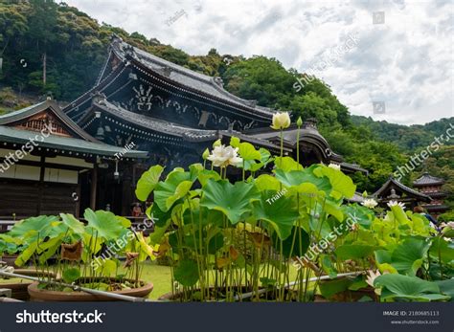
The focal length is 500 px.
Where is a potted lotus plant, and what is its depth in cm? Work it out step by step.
Position in the image: (245, 222)
Opposite edges: (151, 235), (345, 207)
Apparent span = √((345 - 151)² + (235 - 207)²) = 196 px
Physical span ≈ 100.0 cm
Depth = focal length × physical span / apparent span = 500 × 100.0 / 196 = 255.1 cm
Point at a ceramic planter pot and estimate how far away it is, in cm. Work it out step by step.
Position in the image: (83, 295)
Opposite edges: (30, 296), (152, 289)
Apparent span = √((152 - 30)² + (296 - 289)²) = 122 px
Physical span ≈ 68.3 cm
Depth = focal length × physical span / apparent span = 500 × 68.3 / 122 = 279.9 cm
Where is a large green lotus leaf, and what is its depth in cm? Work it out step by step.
Position in the image: (408, 288)
Opposite edges: (374, 282), (448, 297)
Apparent span = √((448 - 374)² + (297 - 282)²) = 76 px
Physical span ≈ 33.9 cm
Depth = focal length × physical span / apparent span = 500 × 33.9 / 76 = 223.0 cm
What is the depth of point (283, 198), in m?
2.405
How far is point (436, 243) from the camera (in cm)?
252.7
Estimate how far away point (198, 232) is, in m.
2.526
